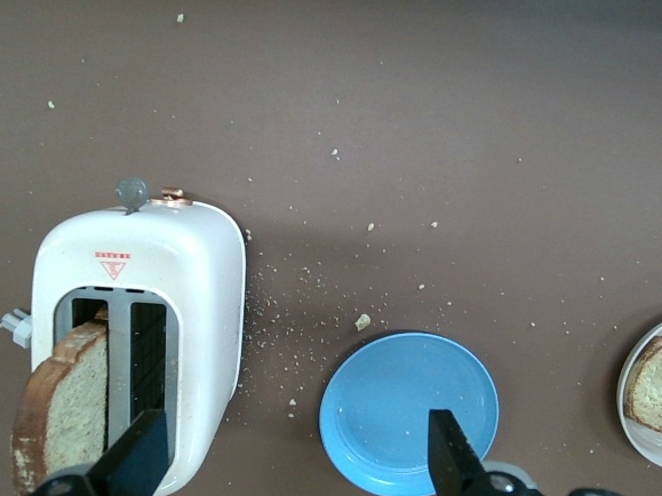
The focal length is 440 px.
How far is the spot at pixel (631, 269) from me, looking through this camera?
494 mm
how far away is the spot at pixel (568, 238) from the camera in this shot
485 mm
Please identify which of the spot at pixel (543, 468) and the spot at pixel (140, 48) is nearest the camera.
The spot at pixel (140, 48)
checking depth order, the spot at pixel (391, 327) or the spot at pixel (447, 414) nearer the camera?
The spot at pixel (447, 414)
